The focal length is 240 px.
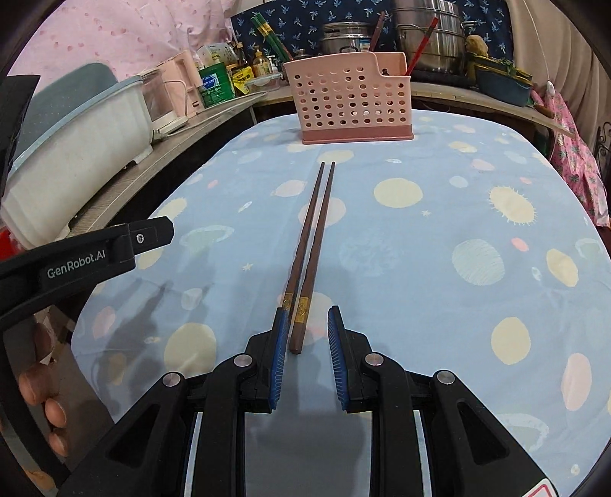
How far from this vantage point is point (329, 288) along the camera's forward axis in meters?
0.170

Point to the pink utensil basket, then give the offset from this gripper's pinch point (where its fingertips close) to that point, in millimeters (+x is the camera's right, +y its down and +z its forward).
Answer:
[353,101], offset (67, -264, 161)

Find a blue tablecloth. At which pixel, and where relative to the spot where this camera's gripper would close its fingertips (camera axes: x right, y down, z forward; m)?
(439, 237), offset (0.111, -0.053, 0.048)

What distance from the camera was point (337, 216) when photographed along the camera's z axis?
0.722 ft

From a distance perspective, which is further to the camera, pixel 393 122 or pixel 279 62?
pixel 279 62

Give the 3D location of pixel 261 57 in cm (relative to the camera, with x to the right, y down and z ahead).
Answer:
(-22.1, -95.2, 81.3)

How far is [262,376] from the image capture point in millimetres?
73

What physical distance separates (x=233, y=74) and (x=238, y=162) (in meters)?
0.803

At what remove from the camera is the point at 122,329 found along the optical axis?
0.591 ft

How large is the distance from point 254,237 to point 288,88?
0.784 m

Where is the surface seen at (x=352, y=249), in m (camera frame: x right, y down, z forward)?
(0.037, -0.006, 0.189)

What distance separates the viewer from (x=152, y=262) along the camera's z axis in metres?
0.240

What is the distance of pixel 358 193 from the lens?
238 millimetres

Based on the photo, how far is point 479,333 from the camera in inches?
4.66

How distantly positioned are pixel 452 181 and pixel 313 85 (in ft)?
0.775

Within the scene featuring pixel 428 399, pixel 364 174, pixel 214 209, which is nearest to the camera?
pixel 428 399

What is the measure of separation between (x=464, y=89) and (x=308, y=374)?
3.076 feet

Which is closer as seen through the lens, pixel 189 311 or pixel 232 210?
pixel 189 311

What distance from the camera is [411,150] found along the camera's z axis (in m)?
0.286
